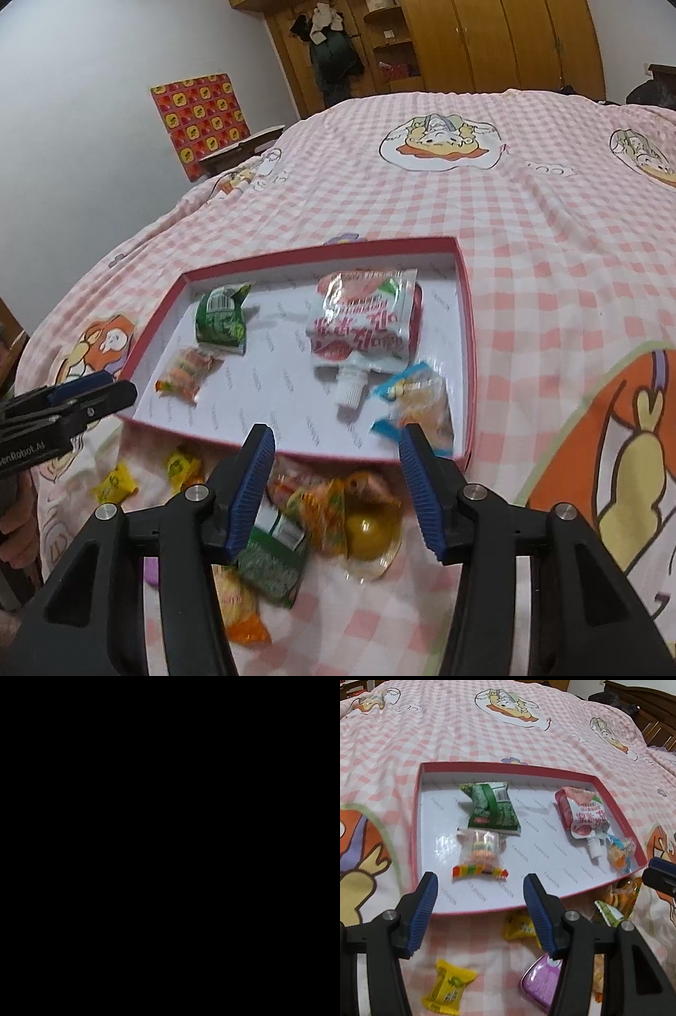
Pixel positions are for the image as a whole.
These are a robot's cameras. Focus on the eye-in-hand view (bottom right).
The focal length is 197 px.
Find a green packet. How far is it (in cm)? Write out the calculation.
Pixel: (492, 809)
Endpoints: (470, 813), (512, 804)
Span in the image = √((512 − 470)² + (813 − 804)²) = 43 px
True span ≈ 4.4 cm
Distance = focal length × true span / span in the image = 197 × 4.4 / 43 = 20.2 cm
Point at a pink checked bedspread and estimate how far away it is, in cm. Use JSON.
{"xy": [455, 741], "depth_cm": 36.0}
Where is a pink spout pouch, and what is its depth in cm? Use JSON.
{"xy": [582, 813], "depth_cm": 22.0}
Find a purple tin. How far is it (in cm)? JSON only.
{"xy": [540, 977], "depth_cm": 12.2}
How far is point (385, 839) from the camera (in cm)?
17.4
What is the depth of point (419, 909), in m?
0.08
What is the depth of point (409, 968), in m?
0.12
